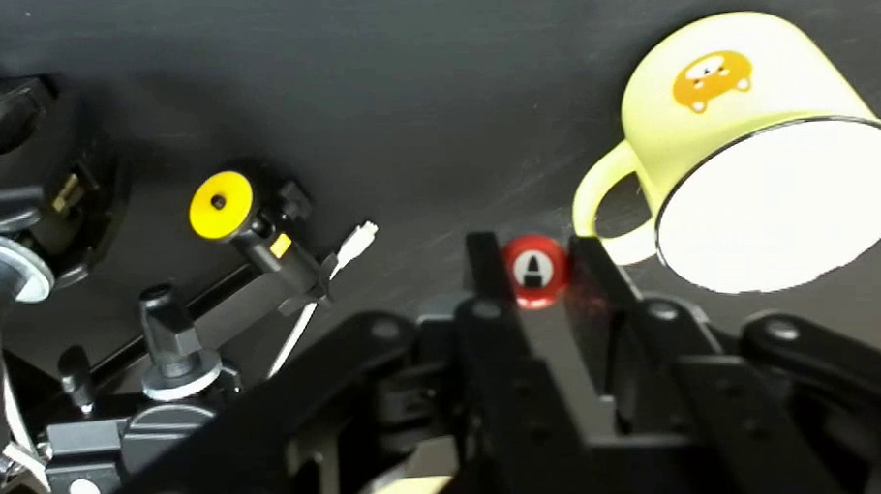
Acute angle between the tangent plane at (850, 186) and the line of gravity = 89 deg
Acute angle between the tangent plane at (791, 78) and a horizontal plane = 87 deg
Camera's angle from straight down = 48 deg
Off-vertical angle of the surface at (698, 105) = 1 deg
